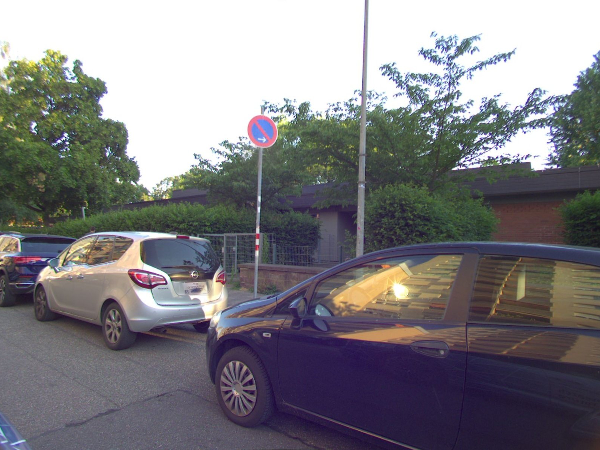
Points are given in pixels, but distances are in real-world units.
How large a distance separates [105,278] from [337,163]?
31.2 ft

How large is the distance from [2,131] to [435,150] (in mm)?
22365

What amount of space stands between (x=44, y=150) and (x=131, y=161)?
8630 mm

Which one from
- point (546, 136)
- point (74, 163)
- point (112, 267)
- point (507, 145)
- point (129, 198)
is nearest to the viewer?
point (112, 267)

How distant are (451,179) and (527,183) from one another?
220 inches

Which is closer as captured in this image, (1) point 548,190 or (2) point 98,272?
(2) point 98,272

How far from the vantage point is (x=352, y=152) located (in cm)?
1236

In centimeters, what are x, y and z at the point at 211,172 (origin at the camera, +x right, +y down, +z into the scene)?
(-367, -211, 1530)

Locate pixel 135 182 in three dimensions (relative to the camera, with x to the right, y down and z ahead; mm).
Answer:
(-12293, -3072, 27410)

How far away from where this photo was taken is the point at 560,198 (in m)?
14.8

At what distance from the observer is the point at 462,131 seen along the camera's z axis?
32.0ft

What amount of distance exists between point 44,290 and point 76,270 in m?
1.15

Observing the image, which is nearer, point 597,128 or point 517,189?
point 517,189

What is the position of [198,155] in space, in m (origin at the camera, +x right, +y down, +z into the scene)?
(-4.48, -3.00, 16.30)

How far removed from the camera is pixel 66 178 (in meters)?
19.5

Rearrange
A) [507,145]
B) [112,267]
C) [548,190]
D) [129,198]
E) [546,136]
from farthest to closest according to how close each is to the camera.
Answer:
[546,136] → [129,198] → [548,190] → [507,145] → [112,267]

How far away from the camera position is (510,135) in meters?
10.1

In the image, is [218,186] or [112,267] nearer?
[112,267]

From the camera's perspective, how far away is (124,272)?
482cm

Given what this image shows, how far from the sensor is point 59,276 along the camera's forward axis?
19.4ft

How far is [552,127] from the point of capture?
34.4 feet

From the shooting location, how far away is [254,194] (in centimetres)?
1755

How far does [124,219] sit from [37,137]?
14943mm
